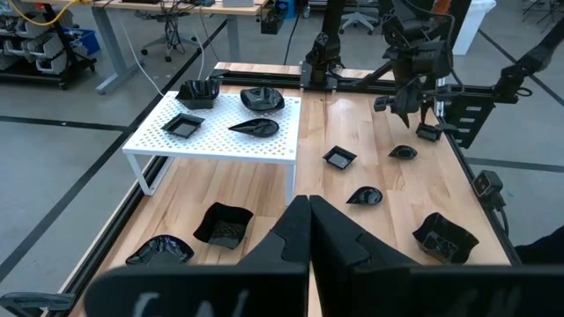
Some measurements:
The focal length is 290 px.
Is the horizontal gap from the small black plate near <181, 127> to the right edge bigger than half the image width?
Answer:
yes
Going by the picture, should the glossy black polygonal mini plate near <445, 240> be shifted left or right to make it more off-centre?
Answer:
right
